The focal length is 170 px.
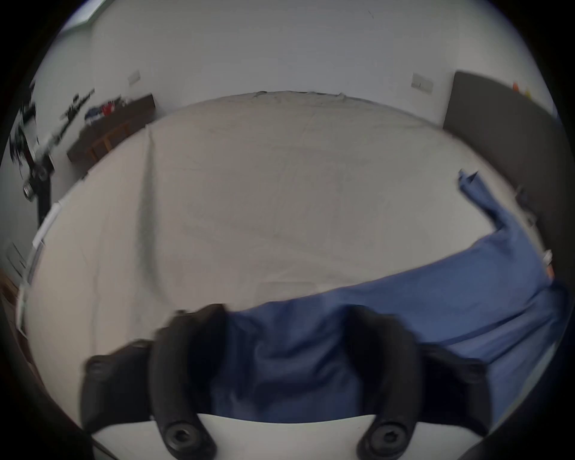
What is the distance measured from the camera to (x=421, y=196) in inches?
7.06

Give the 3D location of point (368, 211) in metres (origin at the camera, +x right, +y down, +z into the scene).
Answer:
(0.082, -0.020, 0.159)

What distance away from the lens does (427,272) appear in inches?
4.60

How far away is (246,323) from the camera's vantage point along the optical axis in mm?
104

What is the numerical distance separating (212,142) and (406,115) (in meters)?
1.015

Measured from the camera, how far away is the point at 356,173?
20.3cm

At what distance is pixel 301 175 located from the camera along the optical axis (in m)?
0.197

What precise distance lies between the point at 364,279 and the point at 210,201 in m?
0.164

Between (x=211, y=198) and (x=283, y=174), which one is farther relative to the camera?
(x=283, y=174)

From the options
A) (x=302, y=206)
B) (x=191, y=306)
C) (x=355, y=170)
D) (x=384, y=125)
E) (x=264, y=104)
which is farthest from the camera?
(x=264, y=104)

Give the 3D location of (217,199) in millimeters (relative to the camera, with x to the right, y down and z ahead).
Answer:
(-75, -33, 170)

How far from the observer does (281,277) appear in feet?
0.387

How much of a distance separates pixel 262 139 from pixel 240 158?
3.08 inches

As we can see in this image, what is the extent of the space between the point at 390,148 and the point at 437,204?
0.534 feet

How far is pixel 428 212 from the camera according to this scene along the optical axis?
161 millimetres

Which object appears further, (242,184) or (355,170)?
(355,170)

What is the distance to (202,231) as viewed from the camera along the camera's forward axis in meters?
0.143

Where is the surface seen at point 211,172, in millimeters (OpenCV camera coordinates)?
(-103, -78, 206)

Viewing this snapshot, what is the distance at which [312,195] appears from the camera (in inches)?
6.81

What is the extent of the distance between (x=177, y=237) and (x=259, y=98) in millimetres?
835

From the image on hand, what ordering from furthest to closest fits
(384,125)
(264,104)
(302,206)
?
(264,104)
(384,125)
(302,206)

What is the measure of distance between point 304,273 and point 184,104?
149.2 centimetres

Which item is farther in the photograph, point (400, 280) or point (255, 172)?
point (255, 172)
